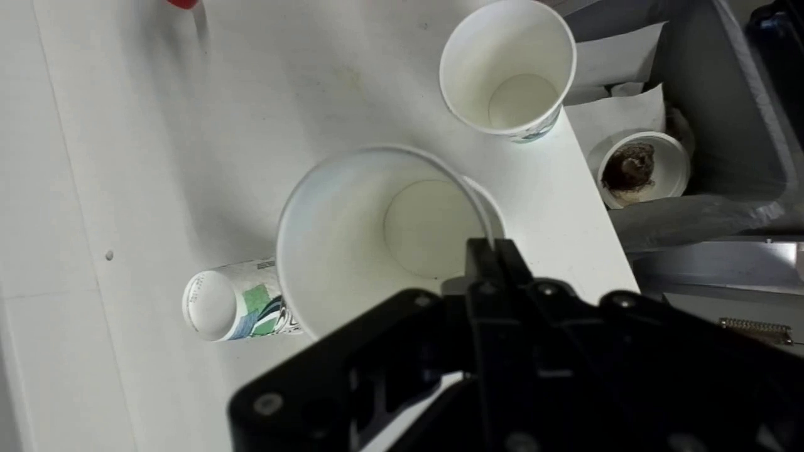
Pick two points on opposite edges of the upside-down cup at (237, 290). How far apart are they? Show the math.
Real span: about 6.3 cm
Edges: (234, 264), (244, 338)
Apparent span = sqrt((244 - 234)^2 + (338 - 264)^2) = 75 px
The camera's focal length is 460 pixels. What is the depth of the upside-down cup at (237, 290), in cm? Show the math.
Depth = focal length * real span / apparent span = 460 * 6.3 / 75 = 38.6 cm
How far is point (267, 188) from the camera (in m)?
0.498
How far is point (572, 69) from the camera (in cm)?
28.0
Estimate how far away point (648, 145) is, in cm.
82.6
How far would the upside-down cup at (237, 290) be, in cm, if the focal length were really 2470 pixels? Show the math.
Depth = focal length * real span / apparent span = 2470 * 6.3 / 75 = 207.5 cm
